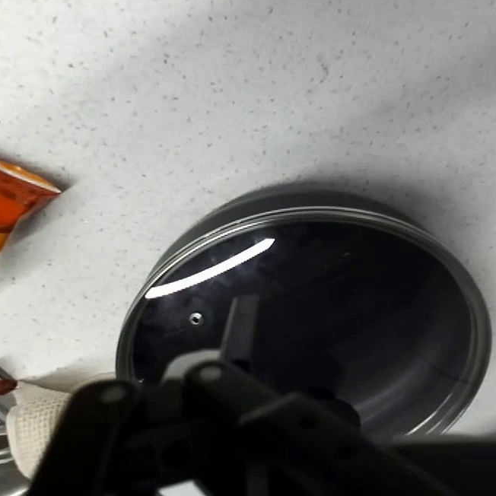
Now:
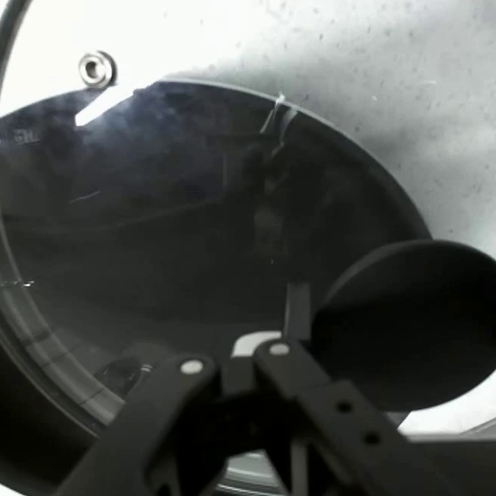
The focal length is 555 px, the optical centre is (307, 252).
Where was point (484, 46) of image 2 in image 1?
[492, 121]
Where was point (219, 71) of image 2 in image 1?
[305, 177]
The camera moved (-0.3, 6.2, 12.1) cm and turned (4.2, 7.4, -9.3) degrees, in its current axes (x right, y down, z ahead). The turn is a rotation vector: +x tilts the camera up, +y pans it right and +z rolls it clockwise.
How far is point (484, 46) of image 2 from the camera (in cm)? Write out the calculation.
Match in image 1: (492, 121)
Lens distortion: small
Corrected for the turn = (492, 121) rotated by (-4.2, -7.4, 9.3) degrees = (428, 191)
Shift in y = 191 − 46 = 145 px
Pixels from centre = 191 − 252 = -61 px
Depth = (focal length × move down − pixels from centre × move ahead) / shift = (555 × 6.2 − (-61) × 12.1) / 145 = (3441 − (-738.1)) / 145 = 4179.1 / 145 = 28.8 cm
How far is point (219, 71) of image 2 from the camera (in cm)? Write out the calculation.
Match in image 1: (305, 177)
Lens distortion: small
Corrected for the turn = (305, 177) rotated by (-4.2, -7.4, 9.3) degrees = (242, 212)
Shift in y = 212 − 71 = 141 px
Pixels from centre = 212 − 252 = -40 px
Depth = (focal length × move down − pixels from centre × move ahead) / shift = (555 × 6.2 − (-40) × 12.1) / 141 = (3441 − (-484)) / 141 = 3925 / 141 = 27.8 cm
